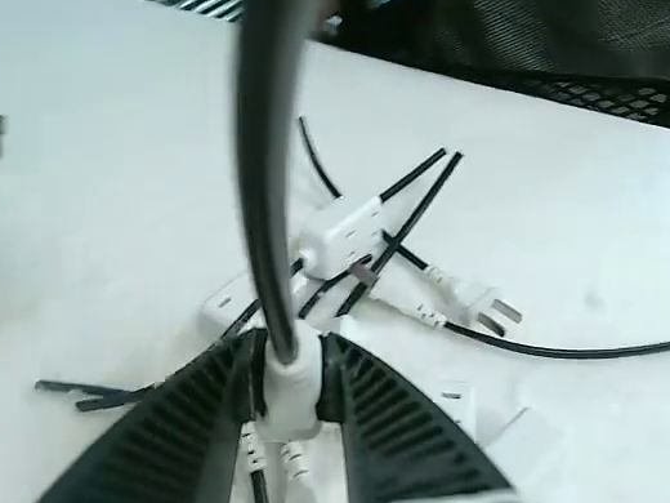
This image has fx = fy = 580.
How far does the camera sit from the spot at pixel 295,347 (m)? 0.114
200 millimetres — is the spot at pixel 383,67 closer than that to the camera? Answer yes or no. No
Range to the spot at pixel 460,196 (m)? 0.356
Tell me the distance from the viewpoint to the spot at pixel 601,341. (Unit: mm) 280
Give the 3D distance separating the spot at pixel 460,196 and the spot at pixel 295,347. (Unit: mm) 261
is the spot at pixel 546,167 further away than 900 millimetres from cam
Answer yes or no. No
